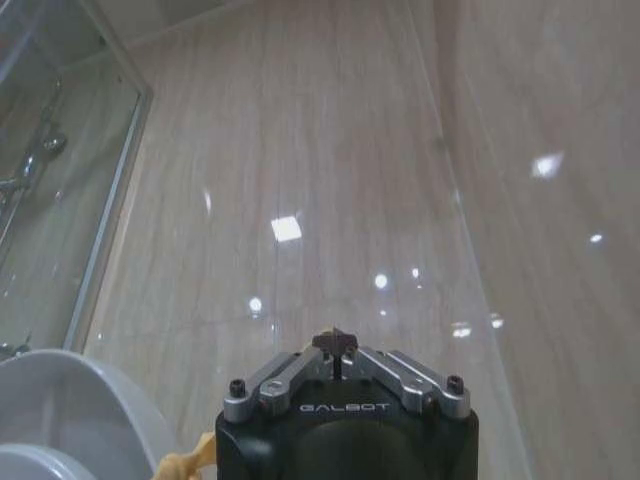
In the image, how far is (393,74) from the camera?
103.5 cm

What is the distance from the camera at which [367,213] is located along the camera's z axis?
856 millimetres

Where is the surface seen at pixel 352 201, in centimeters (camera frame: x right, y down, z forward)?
(7.8, -8.8, 88.2)

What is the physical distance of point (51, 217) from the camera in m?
1.107

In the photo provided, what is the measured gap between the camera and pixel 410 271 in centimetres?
76.3

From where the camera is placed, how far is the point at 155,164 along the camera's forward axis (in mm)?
1175

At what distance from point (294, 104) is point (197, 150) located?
1.194ft

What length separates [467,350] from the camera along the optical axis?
660 millimetres

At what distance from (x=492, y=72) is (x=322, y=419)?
0.511 meters

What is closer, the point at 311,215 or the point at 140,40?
the point at 311,215

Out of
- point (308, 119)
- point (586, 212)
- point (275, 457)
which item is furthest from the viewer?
point (308, 119)

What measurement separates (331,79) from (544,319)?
89.3 centimetres

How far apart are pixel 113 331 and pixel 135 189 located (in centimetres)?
41.2

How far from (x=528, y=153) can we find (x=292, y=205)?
625 millimetres

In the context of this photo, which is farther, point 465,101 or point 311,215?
point 311,215

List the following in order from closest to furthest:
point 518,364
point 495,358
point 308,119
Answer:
point 518,364 < point 495,358 < point 308,119

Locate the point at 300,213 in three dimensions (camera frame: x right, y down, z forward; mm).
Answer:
(-64, -66, 908)

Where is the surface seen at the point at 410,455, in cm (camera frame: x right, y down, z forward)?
(2.9, 5.2, 10.6)

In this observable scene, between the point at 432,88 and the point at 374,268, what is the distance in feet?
1.371

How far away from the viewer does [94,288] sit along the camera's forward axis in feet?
3.204

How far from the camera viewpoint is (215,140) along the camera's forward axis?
1134 millimetres

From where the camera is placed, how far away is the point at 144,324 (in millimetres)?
902

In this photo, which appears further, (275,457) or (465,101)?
(465,101)
